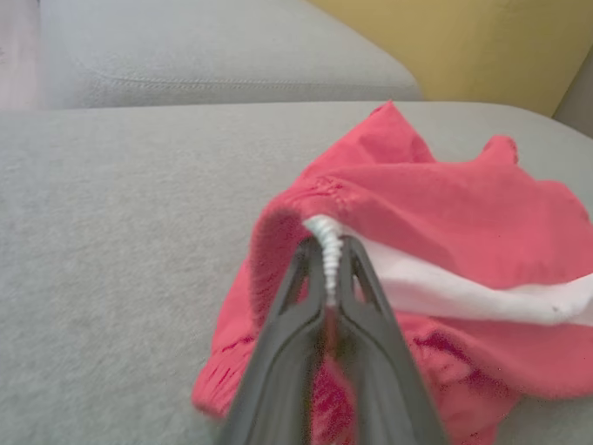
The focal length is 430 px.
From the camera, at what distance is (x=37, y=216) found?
0.226 meters

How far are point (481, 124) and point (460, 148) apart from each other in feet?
0.360

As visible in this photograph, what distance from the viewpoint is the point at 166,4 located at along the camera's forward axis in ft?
2.214

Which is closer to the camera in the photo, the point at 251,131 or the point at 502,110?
the point at 251,131

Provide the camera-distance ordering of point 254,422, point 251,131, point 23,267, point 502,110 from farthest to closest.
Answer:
1. point 502,110
2. point 251,131
3. point 23,267
4. point 254,422

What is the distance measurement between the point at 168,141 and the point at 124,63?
0.274m

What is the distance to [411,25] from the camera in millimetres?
797

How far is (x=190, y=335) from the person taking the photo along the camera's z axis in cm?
18.6

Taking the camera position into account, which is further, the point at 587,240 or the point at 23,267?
the point at 587,240

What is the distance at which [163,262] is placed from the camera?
0.705 feet

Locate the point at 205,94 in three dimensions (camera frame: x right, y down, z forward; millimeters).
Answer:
(-113, -162, 543)

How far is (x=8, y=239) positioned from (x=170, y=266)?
0.078 meters

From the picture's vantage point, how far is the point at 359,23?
3.065 feet

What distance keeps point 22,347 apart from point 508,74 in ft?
2.574

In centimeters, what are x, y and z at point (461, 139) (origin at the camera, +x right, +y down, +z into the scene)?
(17.1, -8.6, 42.8)

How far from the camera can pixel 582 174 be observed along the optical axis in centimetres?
41.8

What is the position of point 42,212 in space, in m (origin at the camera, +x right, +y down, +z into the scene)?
(-0.132, -0.005, 0.229)

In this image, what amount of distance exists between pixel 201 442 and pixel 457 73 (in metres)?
0.741

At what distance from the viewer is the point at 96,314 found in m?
0.186

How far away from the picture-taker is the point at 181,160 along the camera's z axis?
292mm

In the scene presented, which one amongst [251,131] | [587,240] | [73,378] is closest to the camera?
[73,378]

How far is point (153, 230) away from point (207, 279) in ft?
0.151
